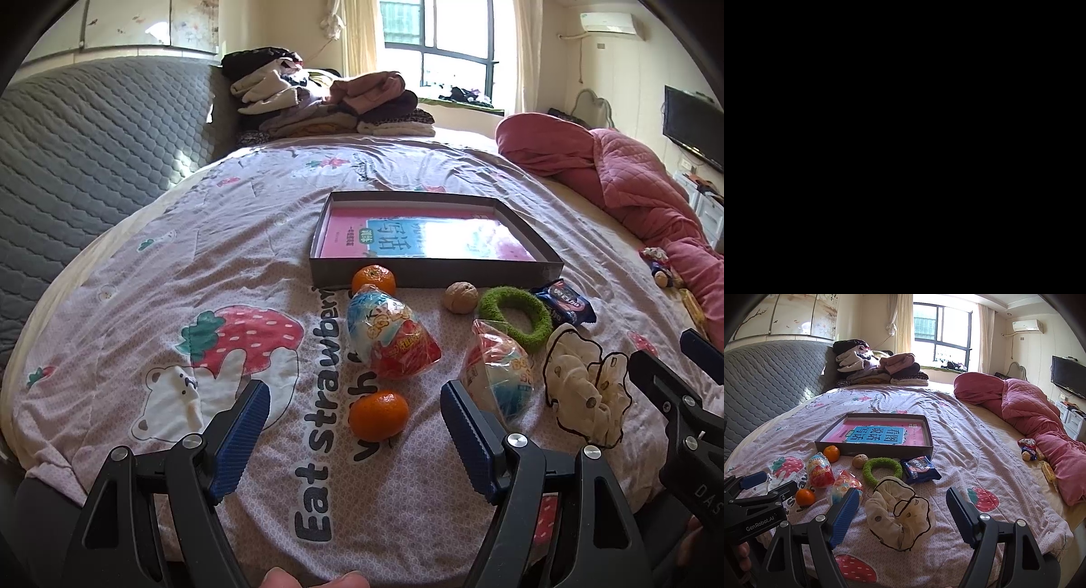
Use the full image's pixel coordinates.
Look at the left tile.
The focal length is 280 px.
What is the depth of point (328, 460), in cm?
16.3
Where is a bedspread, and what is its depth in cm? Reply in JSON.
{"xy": [136, 281], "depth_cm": 29.6}
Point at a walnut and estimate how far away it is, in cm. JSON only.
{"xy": [460, 297], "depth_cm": 23.8}
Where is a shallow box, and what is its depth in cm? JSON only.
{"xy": [434, 272], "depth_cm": 27.9}
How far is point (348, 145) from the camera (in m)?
0.84
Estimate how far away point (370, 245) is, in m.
0.35
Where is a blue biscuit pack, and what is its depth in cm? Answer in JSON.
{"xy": [564, 303], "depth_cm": 22.7}
